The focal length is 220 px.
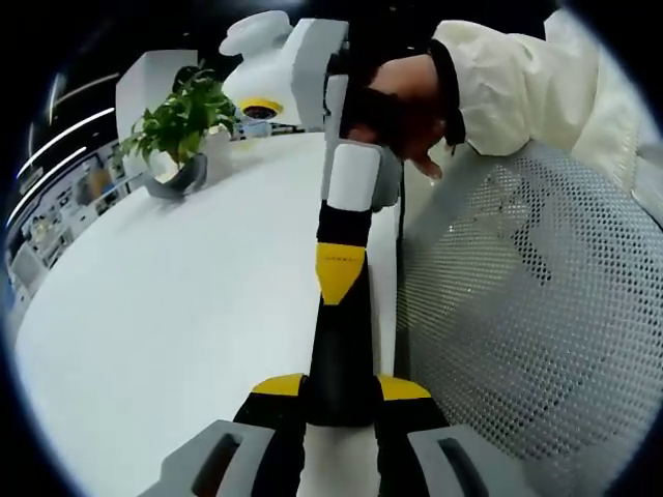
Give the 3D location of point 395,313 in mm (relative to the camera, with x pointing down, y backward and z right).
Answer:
(37, -166, 41)

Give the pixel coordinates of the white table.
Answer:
(155, 311)

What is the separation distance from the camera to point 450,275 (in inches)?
6.04

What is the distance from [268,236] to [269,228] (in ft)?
0.068

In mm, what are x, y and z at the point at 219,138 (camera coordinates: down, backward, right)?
(-327, -426, -315)

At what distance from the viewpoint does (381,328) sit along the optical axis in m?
0.154

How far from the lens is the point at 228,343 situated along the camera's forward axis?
0.141 meters

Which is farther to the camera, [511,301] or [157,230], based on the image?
[157,230]

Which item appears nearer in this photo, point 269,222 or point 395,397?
point 395,397

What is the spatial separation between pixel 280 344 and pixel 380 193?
0.387ft

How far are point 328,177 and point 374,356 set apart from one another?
0.113 metres

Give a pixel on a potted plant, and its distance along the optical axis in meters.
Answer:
[181,124], 0.328 meters

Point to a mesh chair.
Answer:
(528, 311)

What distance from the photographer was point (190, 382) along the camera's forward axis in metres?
0.112

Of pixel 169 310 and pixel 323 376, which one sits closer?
pixel 323 376

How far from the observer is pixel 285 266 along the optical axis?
0.683ft

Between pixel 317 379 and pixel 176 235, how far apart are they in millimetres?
308

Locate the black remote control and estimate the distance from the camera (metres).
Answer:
[340,347], 0.121 metres

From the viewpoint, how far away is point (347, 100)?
71 mm

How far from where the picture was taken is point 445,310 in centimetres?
14.4

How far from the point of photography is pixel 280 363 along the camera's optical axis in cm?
13.2
